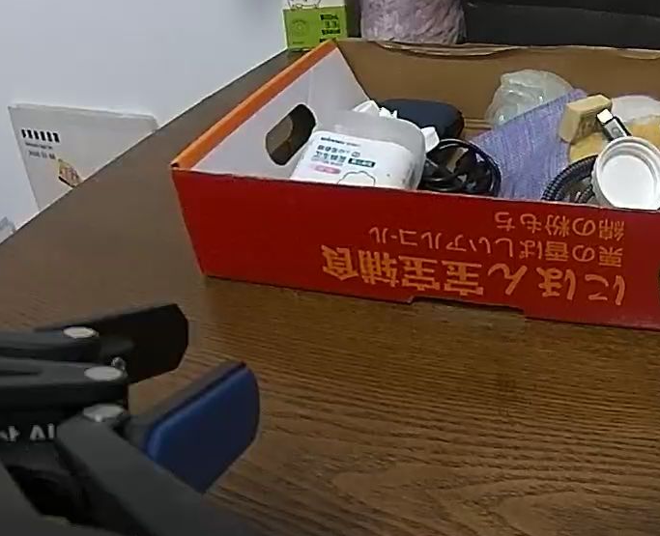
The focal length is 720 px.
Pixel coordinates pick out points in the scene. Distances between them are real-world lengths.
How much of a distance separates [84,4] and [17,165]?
1.570 feet

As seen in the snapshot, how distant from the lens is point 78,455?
3.31 inches

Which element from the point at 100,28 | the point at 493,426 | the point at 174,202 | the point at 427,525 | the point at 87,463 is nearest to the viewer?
the point at 87,463

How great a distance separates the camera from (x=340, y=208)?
1.154ft

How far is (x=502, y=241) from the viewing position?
1.070 ft

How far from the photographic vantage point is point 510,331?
0.346 meters

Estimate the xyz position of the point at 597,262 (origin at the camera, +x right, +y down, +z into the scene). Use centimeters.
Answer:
(12.1, -0.2, 31.2)

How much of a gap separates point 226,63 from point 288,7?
24.8cm

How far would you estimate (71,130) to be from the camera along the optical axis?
1.242 metres

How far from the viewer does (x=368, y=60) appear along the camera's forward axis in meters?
0.552

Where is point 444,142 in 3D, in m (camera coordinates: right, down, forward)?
(0.071, -0.079, 0.445)

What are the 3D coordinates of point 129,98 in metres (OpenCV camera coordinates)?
(-0.339, -0.265, 1.130)

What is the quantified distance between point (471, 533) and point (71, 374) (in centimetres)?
18.1

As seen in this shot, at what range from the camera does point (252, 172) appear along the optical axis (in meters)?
0.440

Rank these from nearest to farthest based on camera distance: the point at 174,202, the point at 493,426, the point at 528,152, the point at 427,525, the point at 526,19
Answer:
the point at 427,525 < the point at 493,426 < the point at 528,152 < the point at 174,202 < the point at 526,19

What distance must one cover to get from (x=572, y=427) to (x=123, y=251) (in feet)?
1.024

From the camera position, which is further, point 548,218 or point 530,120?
point 530,120

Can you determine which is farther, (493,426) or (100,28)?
(100,28)

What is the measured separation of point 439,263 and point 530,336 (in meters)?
0.057

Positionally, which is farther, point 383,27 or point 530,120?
point 383,27

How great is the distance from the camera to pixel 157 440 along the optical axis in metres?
0.104

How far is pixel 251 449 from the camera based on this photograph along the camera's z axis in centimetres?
31.2

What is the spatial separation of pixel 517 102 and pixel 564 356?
20.6 cm
